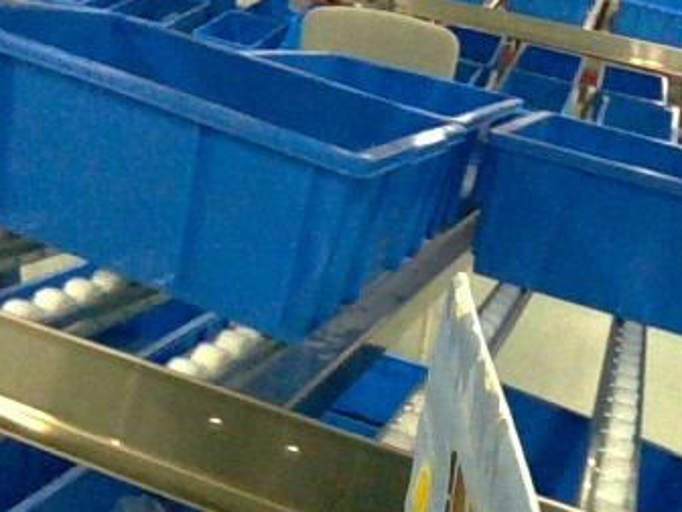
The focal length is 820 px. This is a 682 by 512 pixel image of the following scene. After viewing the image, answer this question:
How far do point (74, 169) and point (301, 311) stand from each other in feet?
0.731

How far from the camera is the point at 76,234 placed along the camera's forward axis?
0.715 m

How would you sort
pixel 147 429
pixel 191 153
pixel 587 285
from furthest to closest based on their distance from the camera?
pixel 587 285 > pixel 191 153 > pixel 147 429

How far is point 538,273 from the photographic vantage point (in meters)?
0.933

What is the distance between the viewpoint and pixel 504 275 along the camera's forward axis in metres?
0.946

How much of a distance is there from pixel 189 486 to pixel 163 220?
8.92 inches

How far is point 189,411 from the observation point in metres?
0.534

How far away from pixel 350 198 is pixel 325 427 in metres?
0.201

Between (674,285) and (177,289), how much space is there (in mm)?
550

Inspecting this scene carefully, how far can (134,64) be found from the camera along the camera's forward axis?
1004mm

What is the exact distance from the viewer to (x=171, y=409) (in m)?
0.540

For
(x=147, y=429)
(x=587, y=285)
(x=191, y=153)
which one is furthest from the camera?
(x=587, y=285)

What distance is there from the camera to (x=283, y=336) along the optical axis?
650mm

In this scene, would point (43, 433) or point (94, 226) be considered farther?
point (94, 226)

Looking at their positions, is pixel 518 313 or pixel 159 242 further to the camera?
pixel 518 313

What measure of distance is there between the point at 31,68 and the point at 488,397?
665 millimetres

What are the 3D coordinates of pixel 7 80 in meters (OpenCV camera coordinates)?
(-0.268, -0.140, 0.706)

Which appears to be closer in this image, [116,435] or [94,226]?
[116,435]

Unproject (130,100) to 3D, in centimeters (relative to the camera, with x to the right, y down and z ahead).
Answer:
(-15.8, -11.7, 65.7)

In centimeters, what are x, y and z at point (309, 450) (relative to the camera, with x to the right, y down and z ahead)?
(-1.9, 12.3, 51.1)

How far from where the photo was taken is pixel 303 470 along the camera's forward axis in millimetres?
518

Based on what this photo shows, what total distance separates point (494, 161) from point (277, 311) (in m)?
0.382

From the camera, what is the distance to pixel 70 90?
0.679m
